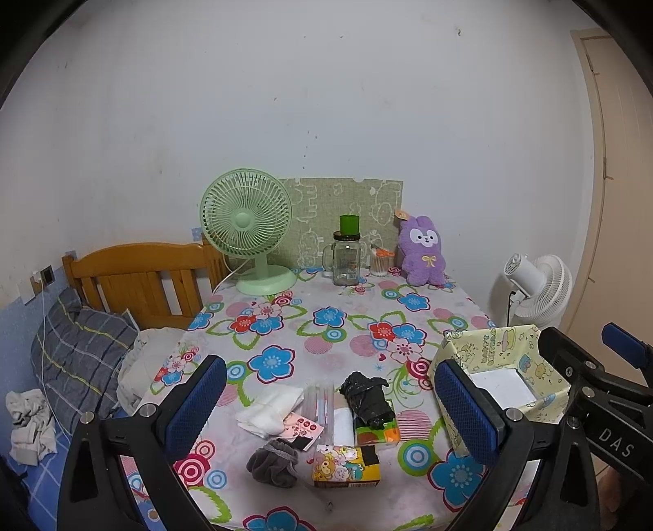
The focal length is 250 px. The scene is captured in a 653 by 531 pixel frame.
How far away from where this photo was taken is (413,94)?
574mm

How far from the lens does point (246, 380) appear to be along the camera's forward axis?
0.38m

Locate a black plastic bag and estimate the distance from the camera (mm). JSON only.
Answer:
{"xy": [365, 398], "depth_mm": 290}

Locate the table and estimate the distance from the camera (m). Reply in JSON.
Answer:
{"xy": [335, 294], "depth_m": 0.642}

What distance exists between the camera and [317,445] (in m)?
0.25

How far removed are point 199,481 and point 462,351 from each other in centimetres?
40.3

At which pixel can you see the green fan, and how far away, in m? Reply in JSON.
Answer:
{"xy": [247, 231], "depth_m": 0.523}

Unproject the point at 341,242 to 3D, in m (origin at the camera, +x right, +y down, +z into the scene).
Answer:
(0.032, -0.111, 0.642)

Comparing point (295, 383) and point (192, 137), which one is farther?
point (192, 137)

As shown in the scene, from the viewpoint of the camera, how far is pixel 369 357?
1.407 feet

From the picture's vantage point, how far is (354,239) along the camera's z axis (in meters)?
0.64

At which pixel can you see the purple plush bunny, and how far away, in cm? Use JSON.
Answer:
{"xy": [421, 250], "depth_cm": 67.2}

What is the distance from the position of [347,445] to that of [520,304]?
82.7cm

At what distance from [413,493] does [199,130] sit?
37.83 inches

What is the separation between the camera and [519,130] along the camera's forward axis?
0.59m

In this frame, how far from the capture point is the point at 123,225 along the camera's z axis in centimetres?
69.9

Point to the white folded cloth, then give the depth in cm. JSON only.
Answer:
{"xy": [267, 411], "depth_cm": 28.6}

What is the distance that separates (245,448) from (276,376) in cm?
14.1

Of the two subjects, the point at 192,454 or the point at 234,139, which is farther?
the point at 234,139

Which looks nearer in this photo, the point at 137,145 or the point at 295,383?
the point at 295,383

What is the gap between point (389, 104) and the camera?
1.945 feet

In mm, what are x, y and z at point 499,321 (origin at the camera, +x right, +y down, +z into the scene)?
(772, 162, 942)

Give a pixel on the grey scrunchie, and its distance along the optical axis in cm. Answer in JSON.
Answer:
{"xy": [274, 462], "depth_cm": 22.3}
